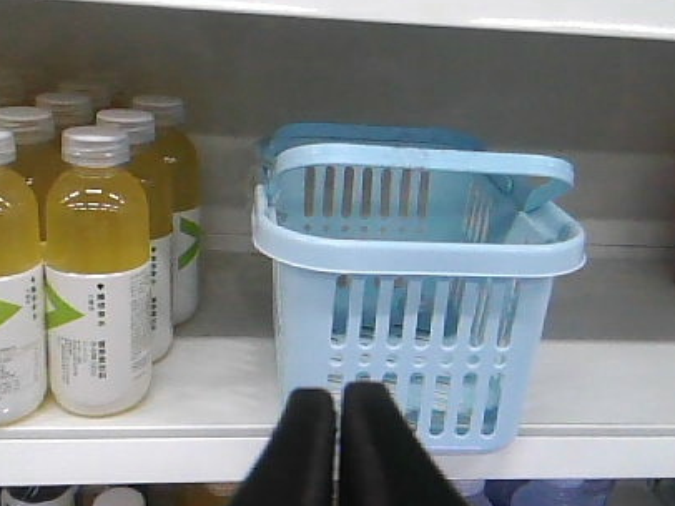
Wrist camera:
The left-right offset of the basket handle at pixel (504,168) with respect to the end effector is 10.3 centimetres right.
In the gripper's forward direction, the gap from the tips to the basket handle at pixel (504,168) measures 34.4 centimetres.
